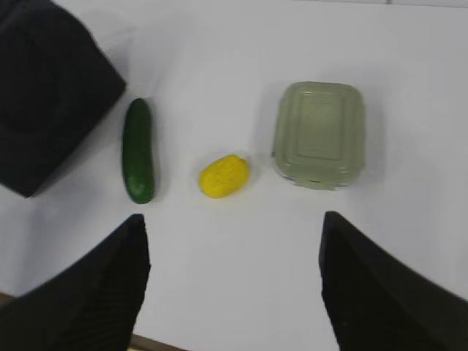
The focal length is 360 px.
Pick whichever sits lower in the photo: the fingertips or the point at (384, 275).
In the photo, the point at (384, 275) appears lower than the fingertips.
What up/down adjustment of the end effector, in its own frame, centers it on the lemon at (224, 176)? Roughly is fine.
Move 13 centimeters down.
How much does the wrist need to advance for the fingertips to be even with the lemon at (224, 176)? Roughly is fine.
Still 30 centimeters.
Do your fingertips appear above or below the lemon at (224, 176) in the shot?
In the shot, the fingertips are below the lemon at (224, 176).
